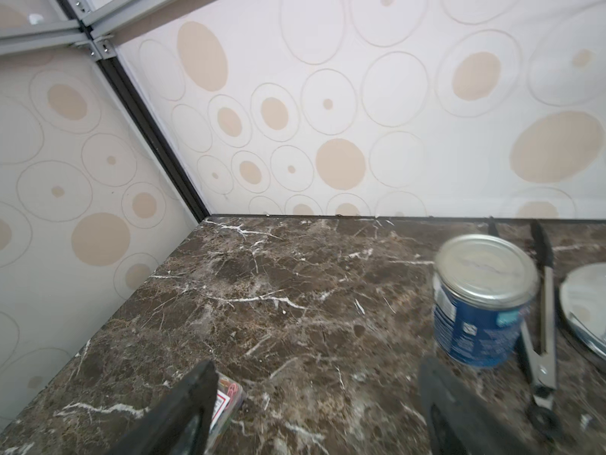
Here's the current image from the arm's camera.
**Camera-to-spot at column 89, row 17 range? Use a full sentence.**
Seen from the camera, the spot at column 89, row 17 lies at a depth of 48.5 cm.

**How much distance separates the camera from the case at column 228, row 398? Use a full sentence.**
The distance from the camera to the case at column 228, row 398 comes out to 30.5 cm.

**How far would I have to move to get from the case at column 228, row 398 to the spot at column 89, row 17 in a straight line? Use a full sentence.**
Between the case at column 228, row 398 and the spot at column 89, row 17, the distance is 64.9 cm.

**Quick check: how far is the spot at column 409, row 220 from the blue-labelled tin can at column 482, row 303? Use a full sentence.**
In the real scene, the spot at column 409, row 220 and the blue-labelled tin can at column 482, row 303 are separated by 27.9 cm, point to point.

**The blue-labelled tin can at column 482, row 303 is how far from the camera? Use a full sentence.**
In this image, the depth of the blue-labelled tin can at column 482, row 303 is roughly 21.2 cm.

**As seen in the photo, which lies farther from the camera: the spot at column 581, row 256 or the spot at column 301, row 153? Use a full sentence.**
As for the spot at column 581, row 256 and the spot at column 301, row 153, the farther away is the spot at column 301, row 153.

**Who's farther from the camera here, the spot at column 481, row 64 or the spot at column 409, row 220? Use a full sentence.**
Of the spot at column 481, row 64 and the spot at column 409, row 220, the camera is farther from the spot at column 409, row 220.

